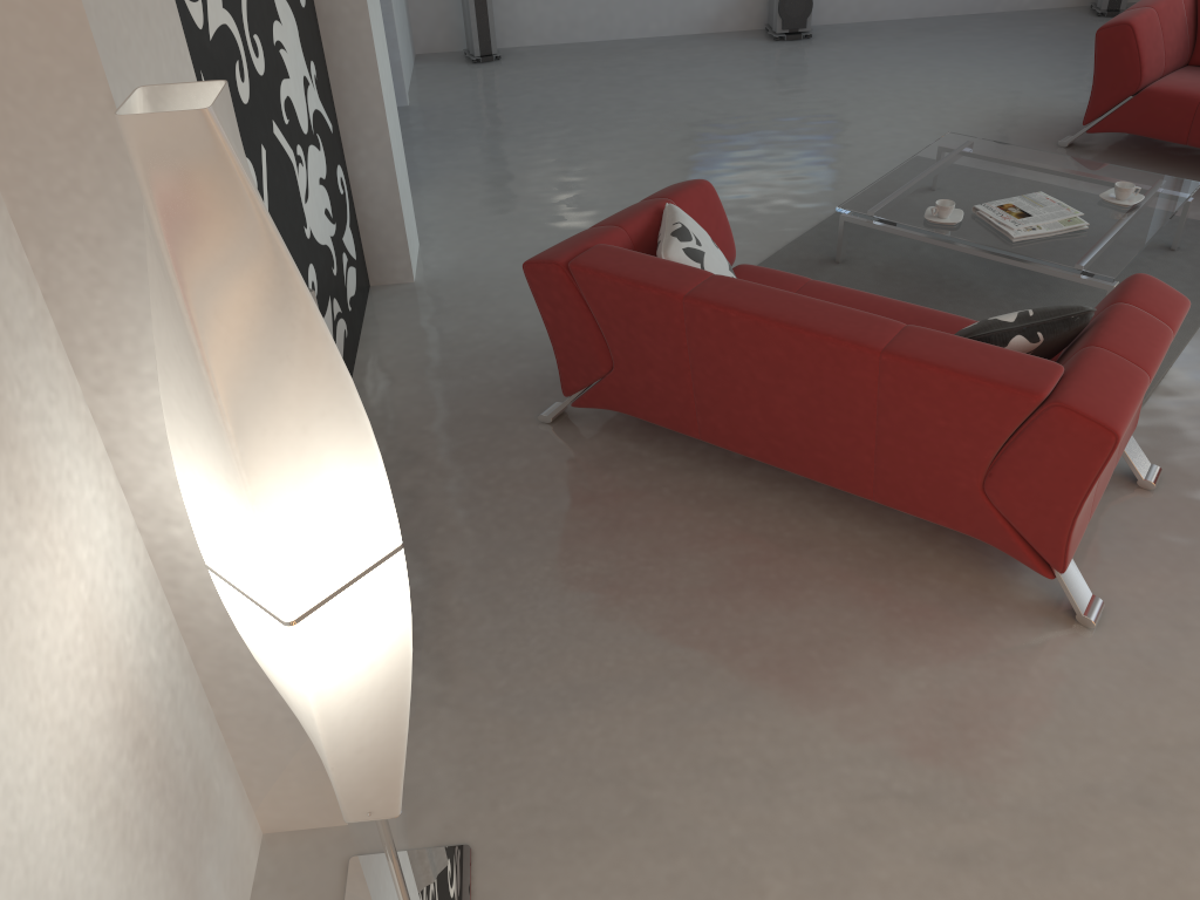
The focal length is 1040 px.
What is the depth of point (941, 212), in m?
4.260
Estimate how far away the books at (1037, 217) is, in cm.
426.5
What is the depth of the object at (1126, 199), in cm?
435.8
